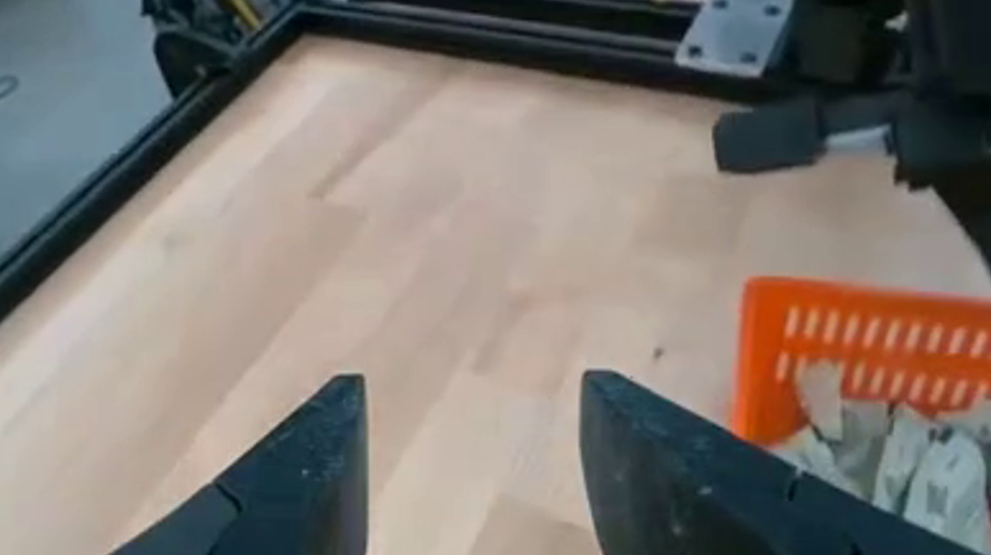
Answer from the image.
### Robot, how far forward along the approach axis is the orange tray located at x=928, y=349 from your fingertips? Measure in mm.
approximately 182 mm

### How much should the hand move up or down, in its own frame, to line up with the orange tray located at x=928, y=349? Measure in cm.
8.3 cm down

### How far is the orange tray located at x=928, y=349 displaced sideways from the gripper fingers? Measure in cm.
19.1 cm to the right

